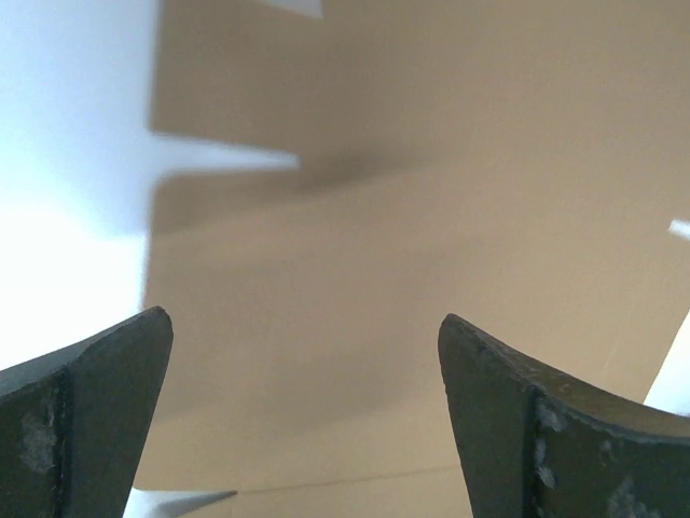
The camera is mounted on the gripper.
Of the surface at 35,202 and the surface at 65,397, the lower depth value goes to the surface at 65,397.
Measured from the camera, the surface at 127,83 is 16.1 centimeters away.
A straight line from the surface at 613,161 to the surface at 372,187 would be 14.4 centimeters long.
Of the pair the surface at 613,161 and the surface at 585,36, the one farther out is the surface at 613,161.
The depth of the surface at 444,194 is 22.8 centimeters.
From the viewpoint of this photo, the surface at 372,187 is 21.3 centimeters away.
